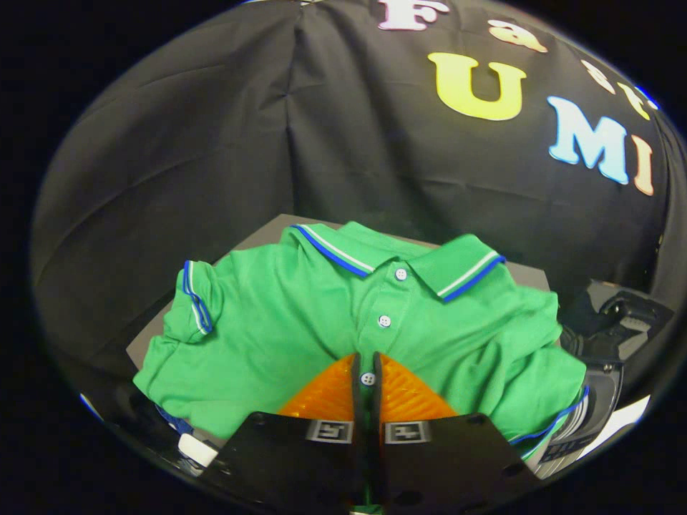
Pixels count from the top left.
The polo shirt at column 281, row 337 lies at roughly 6.2 inches from the camera.
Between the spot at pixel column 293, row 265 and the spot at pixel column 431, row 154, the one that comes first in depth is the spot at pixel column 293, row 265.
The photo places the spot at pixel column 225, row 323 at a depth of 6.7 inches.
